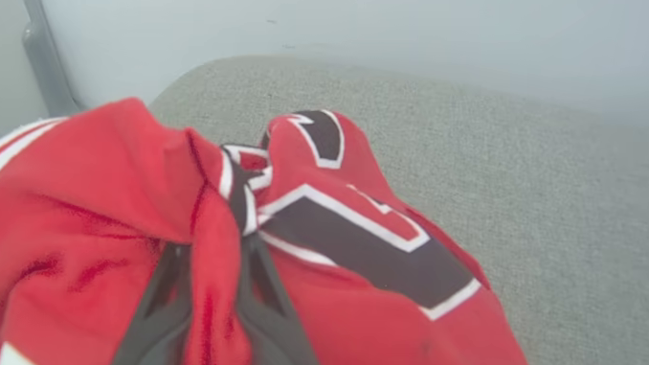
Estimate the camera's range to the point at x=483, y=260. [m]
0.276 metres
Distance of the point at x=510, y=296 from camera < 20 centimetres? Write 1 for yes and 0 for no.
0
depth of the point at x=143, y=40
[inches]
25.1 inches
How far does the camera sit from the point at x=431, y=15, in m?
0.512 metres
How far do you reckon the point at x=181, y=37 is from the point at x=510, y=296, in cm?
52.3 centimetres
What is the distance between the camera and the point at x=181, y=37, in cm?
61.7 centimetres
